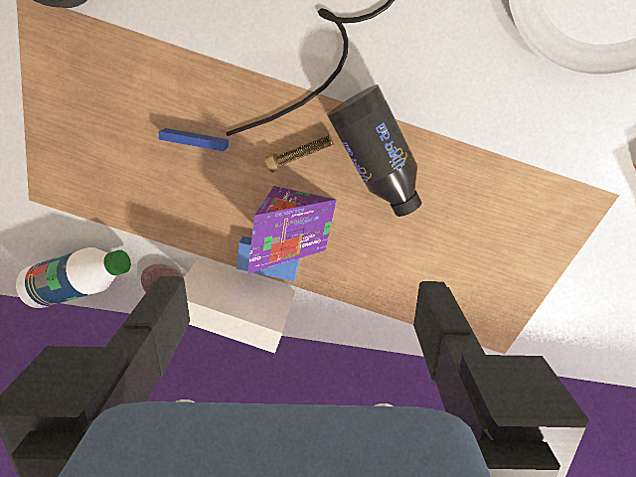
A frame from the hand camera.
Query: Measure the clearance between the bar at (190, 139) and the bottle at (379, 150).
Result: Approx. 11.6cm
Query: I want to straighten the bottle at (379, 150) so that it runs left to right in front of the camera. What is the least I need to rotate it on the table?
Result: Approx. 59°
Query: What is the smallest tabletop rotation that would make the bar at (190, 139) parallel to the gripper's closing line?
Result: Approx. 7°
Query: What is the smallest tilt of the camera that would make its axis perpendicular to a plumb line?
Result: Approx. 62°
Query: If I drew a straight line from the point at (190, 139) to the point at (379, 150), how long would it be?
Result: Approx. 20.2cm
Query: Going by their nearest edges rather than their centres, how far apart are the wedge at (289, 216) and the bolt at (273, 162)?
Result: Approx. 1.9cm
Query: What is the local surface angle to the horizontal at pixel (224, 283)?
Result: Approx. 90°
